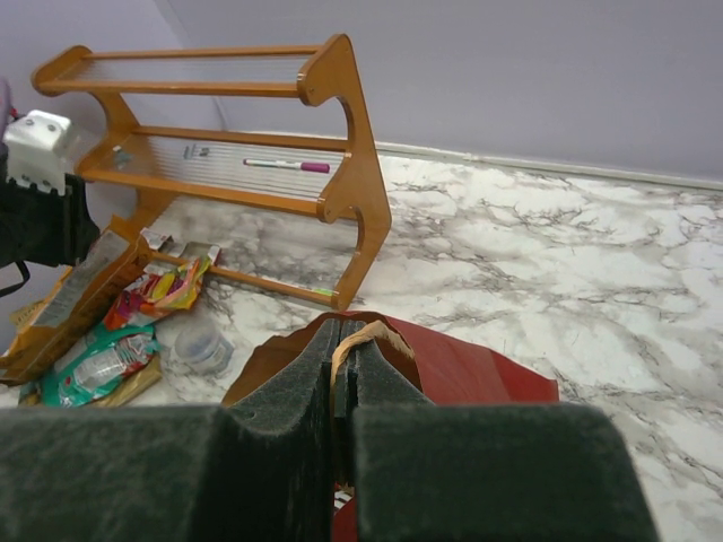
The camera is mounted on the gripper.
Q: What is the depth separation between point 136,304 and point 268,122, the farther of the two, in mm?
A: 357 mm
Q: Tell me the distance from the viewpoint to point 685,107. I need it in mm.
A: 594 mm
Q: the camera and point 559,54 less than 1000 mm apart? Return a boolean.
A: True
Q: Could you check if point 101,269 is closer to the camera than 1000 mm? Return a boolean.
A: True
